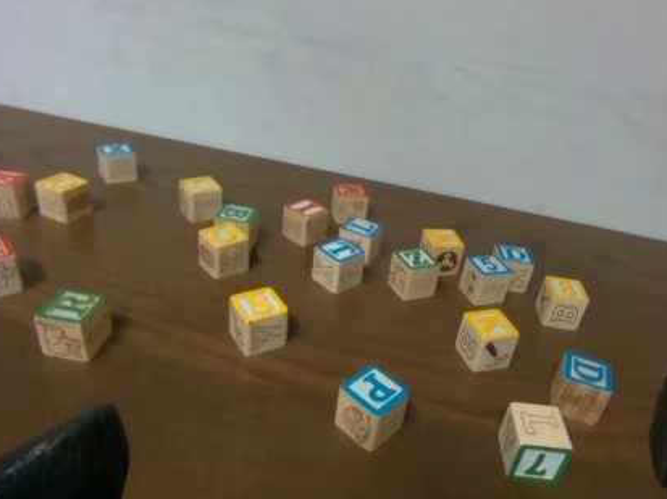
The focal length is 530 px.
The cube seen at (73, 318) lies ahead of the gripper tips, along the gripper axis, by 7.5in.
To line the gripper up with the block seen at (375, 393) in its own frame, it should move 0.3in left and 4.8in down.
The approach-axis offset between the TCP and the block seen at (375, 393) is 6.6in.
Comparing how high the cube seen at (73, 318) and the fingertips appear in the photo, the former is higher.
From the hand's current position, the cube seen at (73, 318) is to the left.
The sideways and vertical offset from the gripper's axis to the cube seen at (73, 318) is 7.3in left and 3.5in down.
